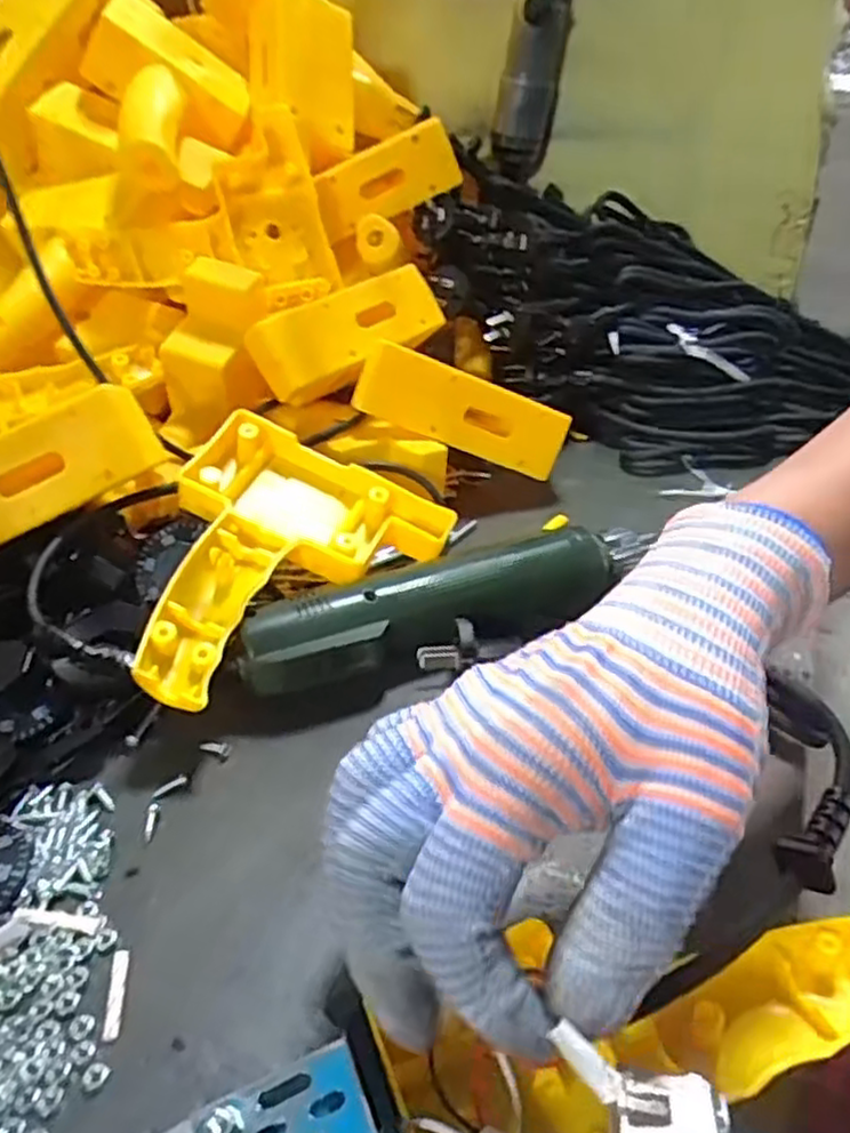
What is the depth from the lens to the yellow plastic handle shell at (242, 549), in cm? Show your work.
Edge pixels: (294, 434), (160, 704)
Real span parallel to the image plane ≈ 14.6 cm
Span in pixels = √((294 − 160)² + (704 − 434)²) = 301 px
Focal length ≈ 810 px
Depth = focal length × real span ÷ span in pixels = 810 × 14.6 ÷ 301 = 39.3 cm
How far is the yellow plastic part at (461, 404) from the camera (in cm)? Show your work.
Edge pixels: (360, 374), (561, 450)
Real span parallel to the image plane ≈ 12.7 cm
Span in pixels = √((561 − 360)² + (450 − 374)²) = 215 px
Depth = focal length × real span ÷ span in pixels = 810 × 12.7 ÷ 215 = 47.8 cm
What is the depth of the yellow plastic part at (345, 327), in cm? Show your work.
Edge pixels: (259, 372), (433, 296)
Real span parallel to the image plane ≈ 11.4 cm
Span in pixels = √((433 − 259)² + (372 − 296)²) = 190 px
Depth = focal length × real span ÷ span in pixels = 810 × 11.4 ÷ 190 = 48.6 cm
